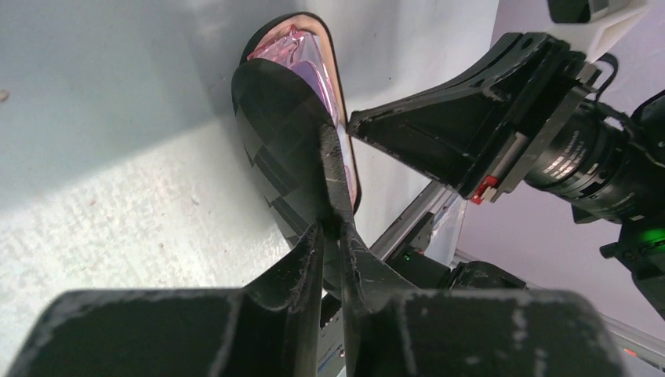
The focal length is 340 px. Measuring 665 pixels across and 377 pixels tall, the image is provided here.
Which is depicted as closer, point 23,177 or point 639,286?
point 23,177

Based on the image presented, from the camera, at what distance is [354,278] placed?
0.277 feet

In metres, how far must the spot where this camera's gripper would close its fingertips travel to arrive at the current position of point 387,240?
0.271

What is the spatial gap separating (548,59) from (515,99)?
2.5 centimetres

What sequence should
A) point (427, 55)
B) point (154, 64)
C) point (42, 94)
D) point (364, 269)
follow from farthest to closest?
1. point (427, 55)
2. point (154, 64)
3. point (42, 94)
4. point (364, 269)

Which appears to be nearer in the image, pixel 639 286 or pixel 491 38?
pixel 639 286

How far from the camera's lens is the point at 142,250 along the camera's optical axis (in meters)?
0.160

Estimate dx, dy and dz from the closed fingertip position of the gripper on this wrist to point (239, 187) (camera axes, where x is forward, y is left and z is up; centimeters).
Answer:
(4.6, 5.3, 1.9)

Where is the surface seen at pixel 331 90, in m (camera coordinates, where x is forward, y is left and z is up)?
(0.223, 0.002, 0.066)

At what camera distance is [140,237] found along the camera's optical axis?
0.157 meters

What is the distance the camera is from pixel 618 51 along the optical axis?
1.435ft

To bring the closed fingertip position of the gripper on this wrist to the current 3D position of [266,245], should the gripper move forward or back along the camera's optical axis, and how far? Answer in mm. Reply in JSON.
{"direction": "forward", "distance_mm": 84}

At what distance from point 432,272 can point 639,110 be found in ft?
0.900

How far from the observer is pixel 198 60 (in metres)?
0.149

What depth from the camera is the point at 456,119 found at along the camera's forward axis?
0.674 feet

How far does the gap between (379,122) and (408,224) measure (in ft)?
0.854

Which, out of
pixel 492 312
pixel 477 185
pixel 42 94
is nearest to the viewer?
pixel 492 312

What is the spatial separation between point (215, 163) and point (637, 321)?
789 millimetres

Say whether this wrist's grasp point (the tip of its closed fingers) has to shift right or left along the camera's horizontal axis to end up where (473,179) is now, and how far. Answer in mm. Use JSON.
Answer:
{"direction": "right", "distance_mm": 86}

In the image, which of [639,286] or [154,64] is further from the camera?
[639,286]

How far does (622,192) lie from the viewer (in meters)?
0.211

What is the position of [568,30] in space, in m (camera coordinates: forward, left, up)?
(0.202, -0.142, 0.097)

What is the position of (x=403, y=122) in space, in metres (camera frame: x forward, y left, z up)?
(0.210, -0.043, 0.042)

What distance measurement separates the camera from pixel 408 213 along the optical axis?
0.441 metres

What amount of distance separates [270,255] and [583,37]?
9.28 inches

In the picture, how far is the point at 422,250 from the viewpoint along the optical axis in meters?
0.518

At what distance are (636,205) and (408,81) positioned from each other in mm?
197
